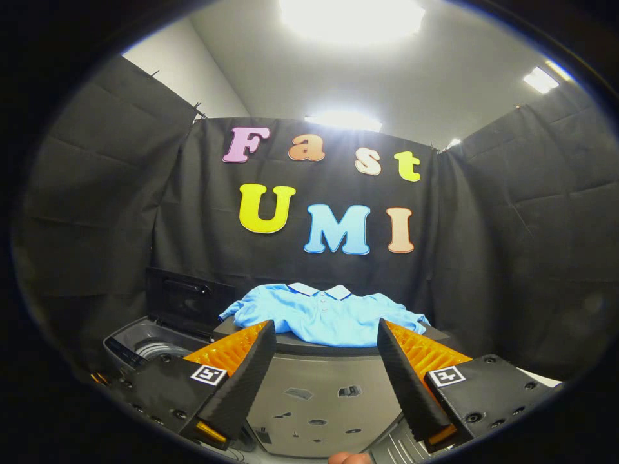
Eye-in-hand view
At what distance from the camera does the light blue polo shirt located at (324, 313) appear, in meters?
0.384m.

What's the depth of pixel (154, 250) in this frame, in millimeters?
933mm.

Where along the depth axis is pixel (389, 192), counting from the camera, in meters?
1.219m.

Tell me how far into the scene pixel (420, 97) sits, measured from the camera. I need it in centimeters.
196.1cm.

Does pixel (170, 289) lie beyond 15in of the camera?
Yes.

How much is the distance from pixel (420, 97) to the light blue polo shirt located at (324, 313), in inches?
121.9in.

